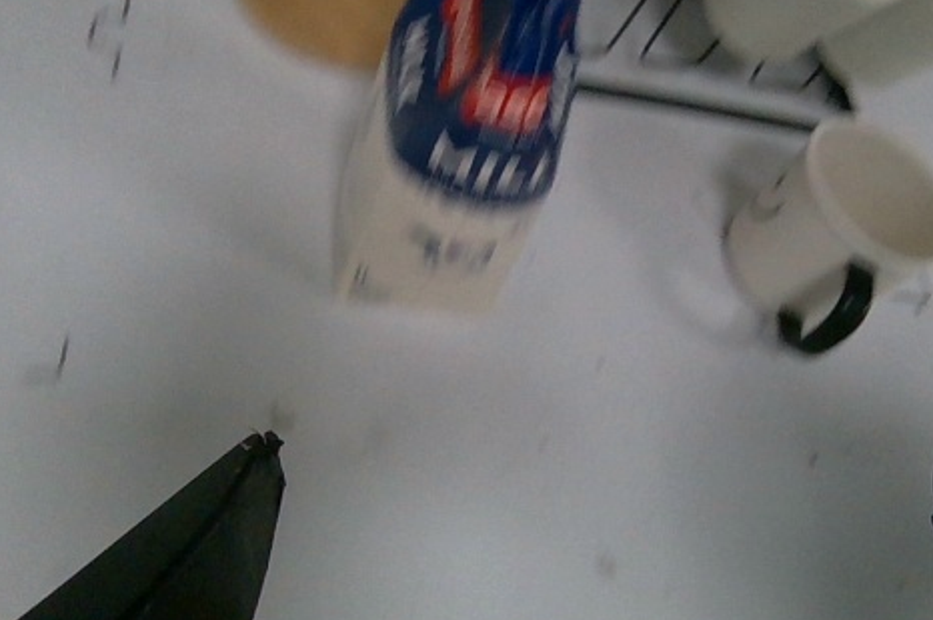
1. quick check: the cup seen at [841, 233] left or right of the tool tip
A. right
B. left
A.
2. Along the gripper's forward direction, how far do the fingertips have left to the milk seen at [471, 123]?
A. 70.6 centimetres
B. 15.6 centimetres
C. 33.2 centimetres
B.
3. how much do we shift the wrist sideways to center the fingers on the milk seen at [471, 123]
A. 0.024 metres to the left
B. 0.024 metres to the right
A.
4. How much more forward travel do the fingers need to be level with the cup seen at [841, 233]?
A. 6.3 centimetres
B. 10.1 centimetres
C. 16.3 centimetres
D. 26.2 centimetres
D.
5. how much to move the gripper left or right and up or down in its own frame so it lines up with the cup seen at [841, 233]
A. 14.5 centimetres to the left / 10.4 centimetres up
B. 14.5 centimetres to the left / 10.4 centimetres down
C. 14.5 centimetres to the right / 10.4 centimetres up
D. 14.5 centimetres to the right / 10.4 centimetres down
D.
